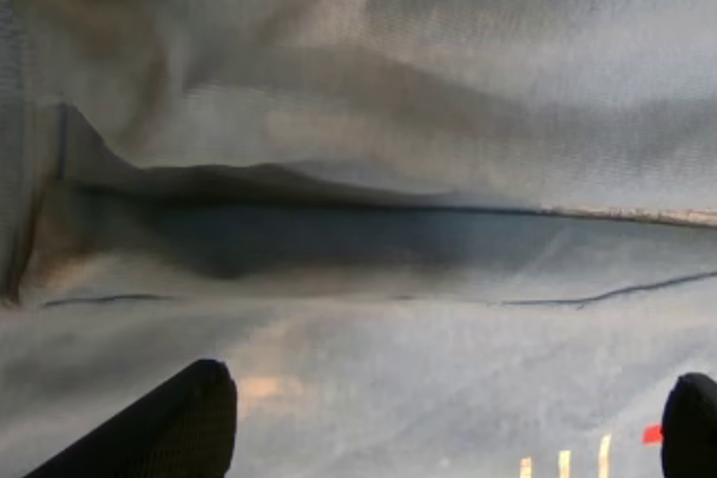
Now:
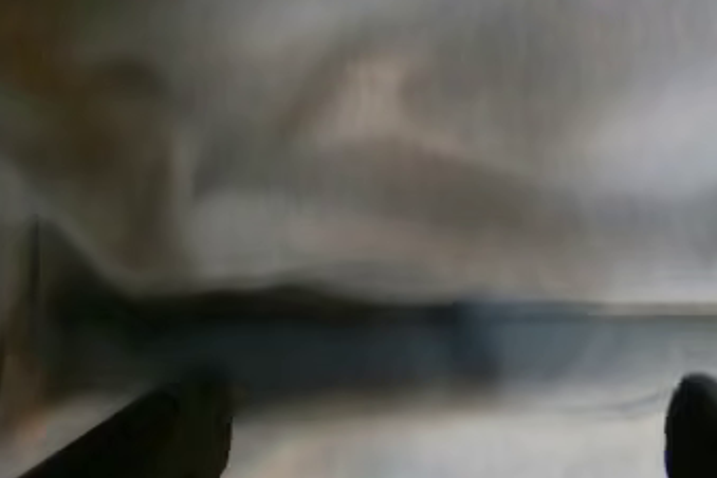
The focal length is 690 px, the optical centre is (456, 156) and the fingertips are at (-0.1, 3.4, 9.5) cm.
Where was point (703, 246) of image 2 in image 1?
[643, 158]
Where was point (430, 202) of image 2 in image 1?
[393, 107]
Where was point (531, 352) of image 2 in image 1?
[492, 245]
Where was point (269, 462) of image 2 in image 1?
[262, 336]
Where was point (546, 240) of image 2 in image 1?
[498, 146]
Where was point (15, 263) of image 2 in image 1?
[46, 141]
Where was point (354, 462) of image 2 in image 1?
[336, 339]
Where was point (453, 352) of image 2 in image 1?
[423, 242]
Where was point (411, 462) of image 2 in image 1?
[387, 341]
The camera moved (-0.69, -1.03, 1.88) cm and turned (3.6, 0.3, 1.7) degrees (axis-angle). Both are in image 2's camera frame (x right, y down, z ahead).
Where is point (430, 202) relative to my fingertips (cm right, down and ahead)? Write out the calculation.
Same point in image 1: (393, 107)
Lens distortion: small
Without the rotation = (393, 107) rotated by (-3.6, -0.3, -1.7) degrees = (389, 152)
Shift in y = 152 - 202 = -50 px
Pixels from centre = 152 - 156 = -4 px
Depth = (focal length · move down - pixels from centre · move ahead) / shift = (690 · (-1.03) - (-4) · 1.88) / (-50) = (-710.7 - (-7.52)) / (-50) = -703.18 / (-50) = 14.1 cm
Right of the camera = (x - centre x) · depth / focal length = (430 - 456) · 14.1 / 690 = -0.5 cm
Down from the camera = (y - centre y) · depth / focal length = (202 - 156) · 14.1 / 690 = 0.9 cm
From the fingertips = (right, down, depth) - fingertips = (-0.5, 0.9, 14.1) - (-0.1, 3.4, 9.5) = (-0.4, -2.5, 4.6) cm
Is that point where the fingertips would close? no
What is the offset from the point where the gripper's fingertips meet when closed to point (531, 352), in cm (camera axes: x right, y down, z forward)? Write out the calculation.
Same point in image 1: (492, 245)
Lens distortion: small
Without the rotation = (492, 245) rotated by (-3.6, -0.3, -1.7) degrees = (492, 288)
Shift in y = 288 - 352 = -64 px
Pixels from centre = 288 - 156 = 132 px
Depth = (focal length · move down - pixels from centre · move ahead) / shift = (690 · (-1.03) - 132 · 1.88) / (-64) = (-710.7 - 248.16) / (-64) = -958.86 / (-64) = 15.0 cm
Right of the camera = (x - centre x) · depth / focal length = (531 - 456) · 15.0 / 690 = 1.6 cm
Down from the camera = (y - centre y) · depth / focal length = (352 - 156) · 15.0 / 690 = 4.3 cm
From the fingertips = (right, down, depth) - fingertips = (1.6, 4.3, 15.0) - (-0.1, 3.4, 9.5) = (1.7, 0.9, 5.5) cm
Is that point where the fingertips would close? no
